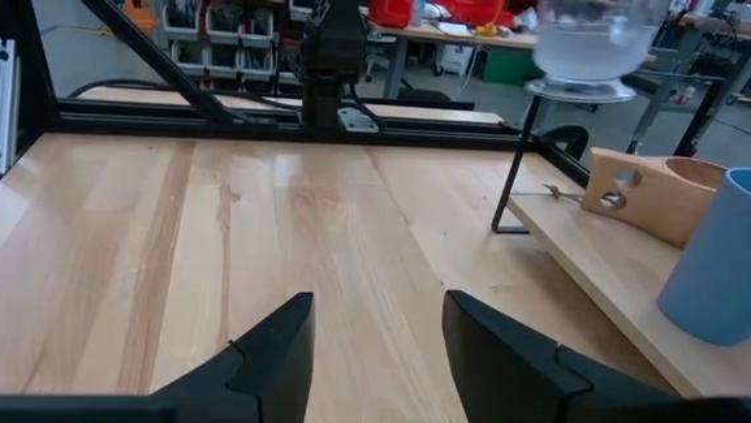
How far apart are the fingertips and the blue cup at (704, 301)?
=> About 30.1 centimetres from the blue cup at (704, 301).
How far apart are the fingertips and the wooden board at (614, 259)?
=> About 35.2 centimetres from the wooden board at (614, 259).
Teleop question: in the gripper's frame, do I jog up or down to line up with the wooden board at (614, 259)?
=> Go down.
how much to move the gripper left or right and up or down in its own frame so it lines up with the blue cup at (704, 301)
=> It's 24.2 centimetres to the right and 8.7 centimetres down.
